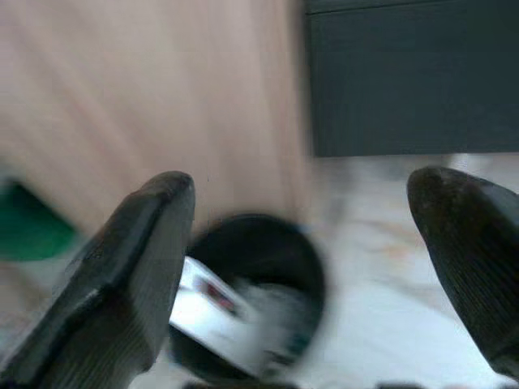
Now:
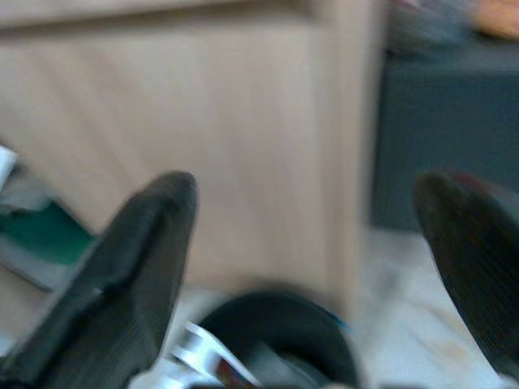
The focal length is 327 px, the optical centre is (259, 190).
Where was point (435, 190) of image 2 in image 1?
on the gripper
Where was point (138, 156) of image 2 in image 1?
[84, 127]
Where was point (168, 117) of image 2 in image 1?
[103, 80]
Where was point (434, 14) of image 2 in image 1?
out of view
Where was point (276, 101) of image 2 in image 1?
[183, 44]
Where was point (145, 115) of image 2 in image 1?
[83, 83]
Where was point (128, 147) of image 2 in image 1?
[74, 121]
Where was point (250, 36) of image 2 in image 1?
out of view
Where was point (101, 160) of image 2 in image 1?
[51, 141]
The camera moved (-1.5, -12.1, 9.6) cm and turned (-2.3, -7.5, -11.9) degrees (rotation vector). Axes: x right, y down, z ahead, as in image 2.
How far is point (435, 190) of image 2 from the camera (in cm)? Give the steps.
Match in image 1: it moves with the camera, so can't triangulate
Estimated depth ≈ 8.5 cm
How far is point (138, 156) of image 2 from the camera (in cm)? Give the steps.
Match in image 1: (84, 127)
Lens distortion: small
With the camera's turn undone = (84, 127) rotated by (2.3, 7.5, 11.9) degrees = (151, 88)
Shift in y = 88 - 156 = -68 px
Pixels from centre = 88 - 190 = -102 px
Depth = (focal length · move down - pixels from centre · move ahead) / shift = (327 · (-12.1) - (-102) · 9.6) / (-68) = (-3956.7 - (-979.2)) / (-68) = -2977.5 / (-68) = 43.8 cm
